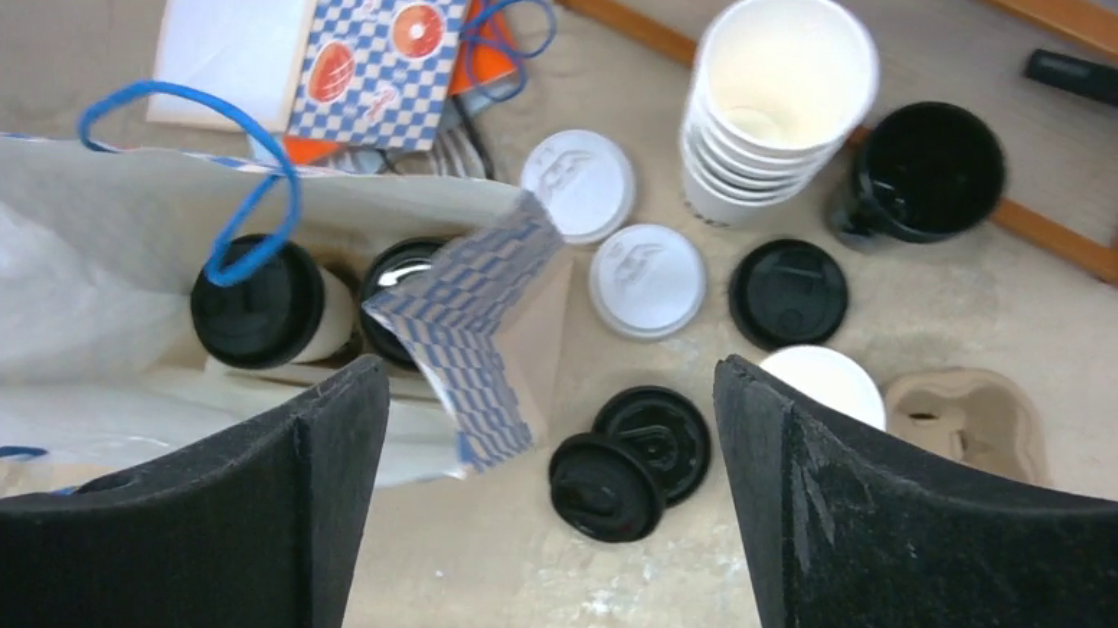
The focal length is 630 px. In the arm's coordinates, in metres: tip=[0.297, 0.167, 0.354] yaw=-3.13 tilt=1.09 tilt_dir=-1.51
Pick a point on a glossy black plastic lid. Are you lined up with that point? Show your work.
Glossy black plastic lid: pixel (607, 499)
Where the gripper would land if lowered straight down: (594, 406)
Offset right in the image ~ 0.009 m
Offset up in the image ~ -0.065 m
Image right, in the arm's axes = (cos(yaw), sin(yaw)) = (cos(-3.13), sin(-3.13)) = (-1.000, -0.012)
Image up, in the arm's axes = (-sin(yaw), cos(yaw)) = (0.012, -1.000)
Move = offset right * image right + offset up * image up = 0.009 * (-1.000, -0.012) + (-0.065) * (0.012, -1.000) = (-0.010, 0.065) m
Goal = tip + move = (0.297, 0.167) + (-0.010, 0.065) = (0.287, 0.232) m
Length of the move = sqrt((-0.010)**2 + 0.065**2) = 0.066 m
Lined up (within 0.02 m)? 0.066 >= 0.02, so no
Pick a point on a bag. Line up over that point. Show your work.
Bag: pixel (77, 228)
Where the gripper would land if lowered straight down: (594, 406)
Offset right in the image ~ -0.267 m
Offset up in the image ~ 0.087 m
Image right, in the arm's axes = (cos(yaw), sin(yaw)) = (cos(-3.13), sin(-3.13)) = (-1.000, -0.012)
Image up, in the arm's axes = (-sin(yaw), cos(yaw)) = (0.012, -1.000)
Move = offset right * image right + offset up * image up = -0.267 * (-1.000, -0.012) + 0.087 * (0.012, -1.000) = (0.268, -0.084) m
Goal = tip + move = (0.297, 0.167) + (0.268, -0.084) = (0.565, 0.083) m
Length of the move = sqrt(0.268**2 + (-0.084)**2) = 0.281 m
Already lined up (within 0.02 m)? 0.281 >= 0.02, so no
